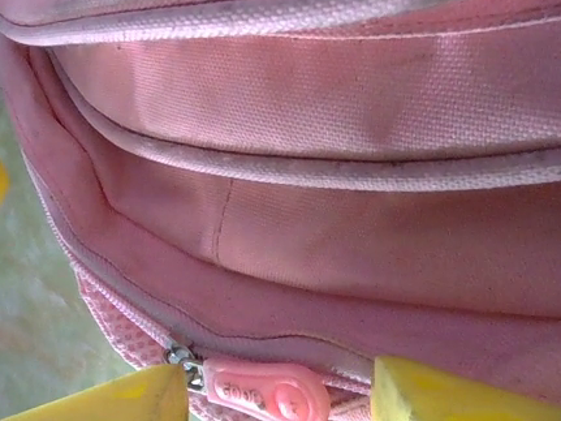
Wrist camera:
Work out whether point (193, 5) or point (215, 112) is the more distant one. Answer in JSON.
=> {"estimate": "point (215, 112)"}
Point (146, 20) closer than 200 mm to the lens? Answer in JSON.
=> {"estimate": true}
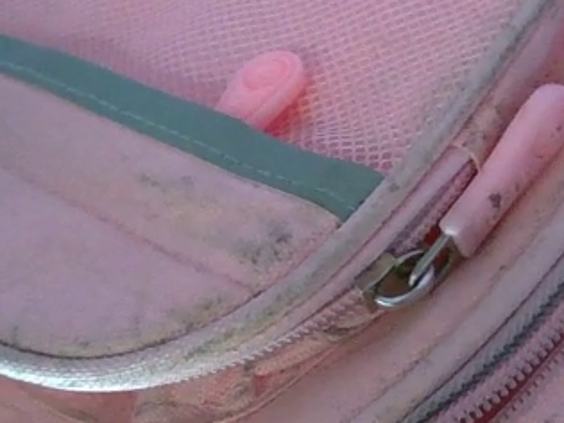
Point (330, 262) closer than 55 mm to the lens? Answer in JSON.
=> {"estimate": false}
